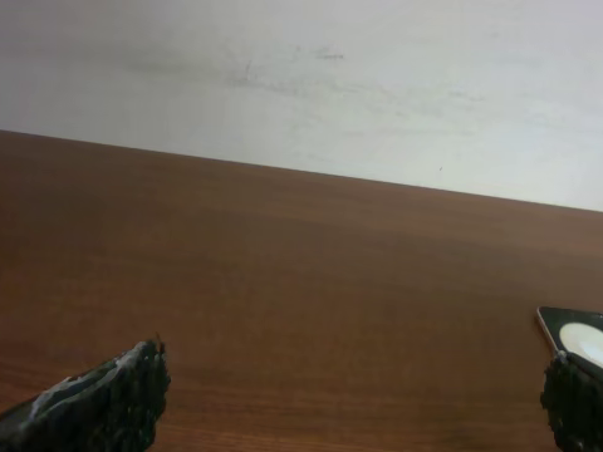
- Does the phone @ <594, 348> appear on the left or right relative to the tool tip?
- It's right for the phone @ <594, 348>.
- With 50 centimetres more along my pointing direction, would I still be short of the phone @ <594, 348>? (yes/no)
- no
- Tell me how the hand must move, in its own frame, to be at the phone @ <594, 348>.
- Go 20.5 centimetres right, 18.3 centimetres down and 20.4 centimetres forward.
